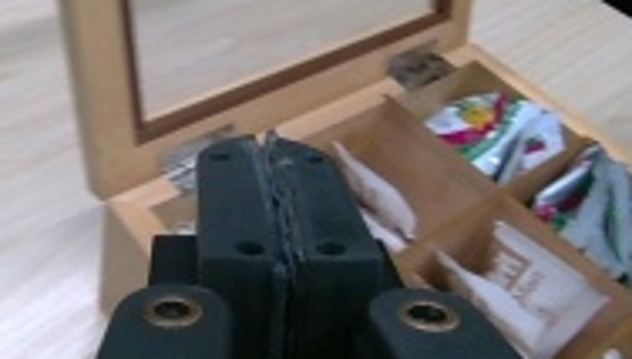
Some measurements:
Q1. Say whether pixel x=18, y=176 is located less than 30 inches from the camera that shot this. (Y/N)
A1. Y

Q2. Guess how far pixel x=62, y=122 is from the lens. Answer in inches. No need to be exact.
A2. 16 inches

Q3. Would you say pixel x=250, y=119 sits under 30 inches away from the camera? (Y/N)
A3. Y

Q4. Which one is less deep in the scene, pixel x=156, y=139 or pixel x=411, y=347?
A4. Pixel x=411, y=347

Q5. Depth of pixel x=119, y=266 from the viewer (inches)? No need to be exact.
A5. 11 inches

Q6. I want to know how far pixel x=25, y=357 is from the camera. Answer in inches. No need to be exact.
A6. 12 inches

